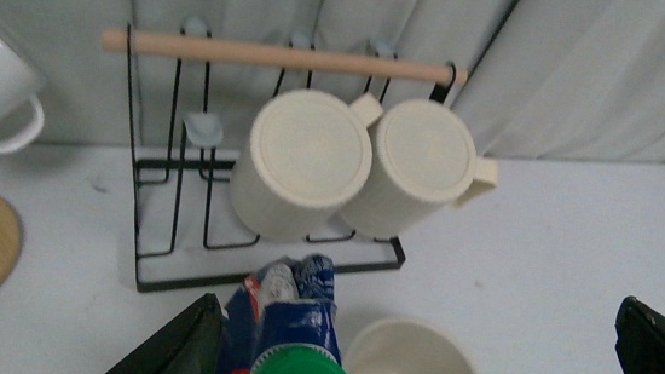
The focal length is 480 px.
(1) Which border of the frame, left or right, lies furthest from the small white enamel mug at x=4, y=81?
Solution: right
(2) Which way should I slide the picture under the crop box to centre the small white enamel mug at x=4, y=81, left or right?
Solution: right
